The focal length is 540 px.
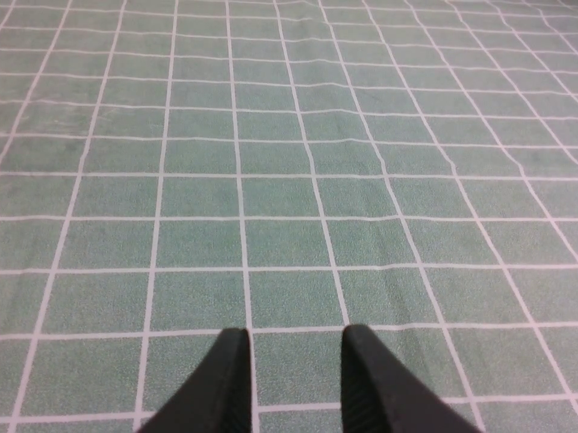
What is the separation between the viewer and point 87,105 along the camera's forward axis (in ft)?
1.26

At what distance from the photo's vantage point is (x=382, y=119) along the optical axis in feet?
1.35

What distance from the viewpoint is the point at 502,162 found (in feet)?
1.26

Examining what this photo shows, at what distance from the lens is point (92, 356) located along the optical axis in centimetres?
24.0

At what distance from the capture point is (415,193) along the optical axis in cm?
35.0

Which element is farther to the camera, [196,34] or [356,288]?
[196,34]

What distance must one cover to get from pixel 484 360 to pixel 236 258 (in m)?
0.13

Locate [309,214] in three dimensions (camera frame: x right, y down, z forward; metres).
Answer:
(0.012, -0.001, 0.324)

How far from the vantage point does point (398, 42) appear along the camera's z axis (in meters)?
0.51

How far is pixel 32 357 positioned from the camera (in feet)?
0.78

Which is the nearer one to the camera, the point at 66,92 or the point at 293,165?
the point at 293,165

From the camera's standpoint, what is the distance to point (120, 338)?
0.25 metres

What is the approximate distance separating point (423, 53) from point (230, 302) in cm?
33.1

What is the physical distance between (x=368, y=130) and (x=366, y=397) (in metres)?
0.32

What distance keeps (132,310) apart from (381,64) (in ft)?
1.04

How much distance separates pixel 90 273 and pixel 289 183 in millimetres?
132

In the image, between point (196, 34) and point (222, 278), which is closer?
point (222, 278)

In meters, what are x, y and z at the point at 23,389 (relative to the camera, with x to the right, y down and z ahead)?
(-0.111, 0.073, 0.225)

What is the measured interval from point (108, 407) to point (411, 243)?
182 mm

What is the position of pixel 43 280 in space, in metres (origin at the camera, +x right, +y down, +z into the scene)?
(-0.122, 0.032, 0.268)

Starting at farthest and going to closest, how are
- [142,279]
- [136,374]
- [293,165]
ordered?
[293,165]
[142,279]
[136,374]

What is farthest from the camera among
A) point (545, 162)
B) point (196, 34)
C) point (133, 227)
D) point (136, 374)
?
point (196, 34)

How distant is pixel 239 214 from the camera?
1.042ft
